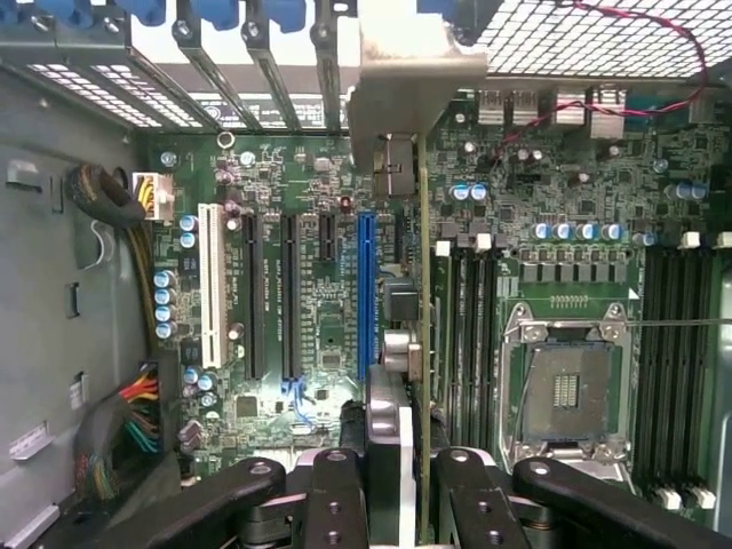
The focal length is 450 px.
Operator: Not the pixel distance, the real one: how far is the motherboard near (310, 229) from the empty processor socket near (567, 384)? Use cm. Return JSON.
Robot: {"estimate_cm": 17.1}
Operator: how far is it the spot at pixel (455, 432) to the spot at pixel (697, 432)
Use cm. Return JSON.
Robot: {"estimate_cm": 14.3}
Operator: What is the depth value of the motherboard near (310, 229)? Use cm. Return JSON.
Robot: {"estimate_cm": 24.4}
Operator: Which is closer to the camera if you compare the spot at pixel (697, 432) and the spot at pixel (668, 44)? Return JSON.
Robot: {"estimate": "spot at pixel (668, 44)"}
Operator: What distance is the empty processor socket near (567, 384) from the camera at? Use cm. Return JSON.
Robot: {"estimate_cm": 25.7}
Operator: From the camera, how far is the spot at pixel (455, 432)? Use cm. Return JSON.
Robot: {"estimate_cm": 25.5}
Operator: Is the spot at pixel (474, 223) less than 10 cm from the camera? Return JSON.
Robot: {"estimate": false}
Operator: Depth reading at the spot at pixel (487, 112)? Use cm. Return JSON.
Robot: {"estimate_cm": 22.7}
